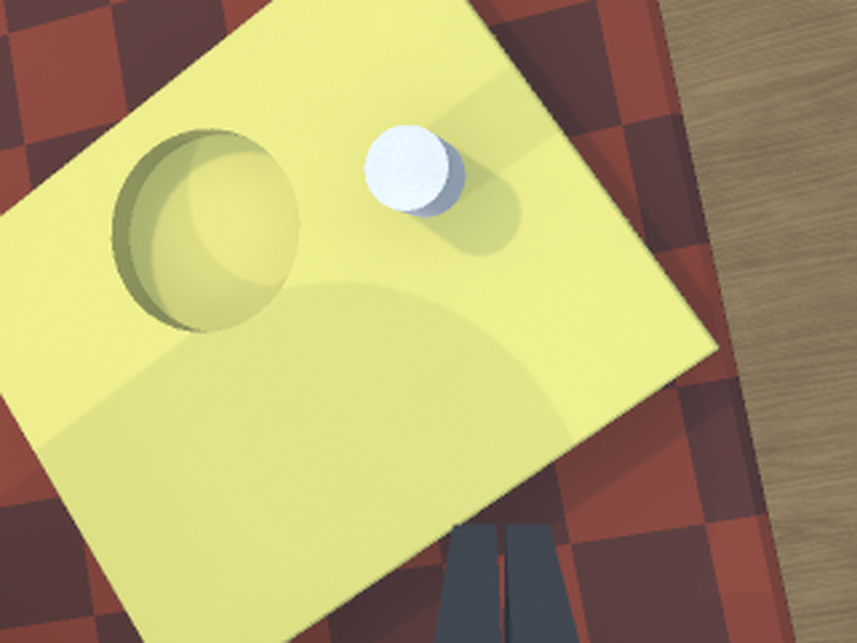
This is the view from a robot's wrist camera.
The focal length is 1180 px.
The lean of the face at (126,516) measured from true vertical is 90°.
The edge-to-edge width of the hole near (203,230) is 1.6 inches.
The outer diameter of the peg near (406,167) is 0.6 inches.
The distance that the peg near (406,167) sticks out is 0.5 inches.
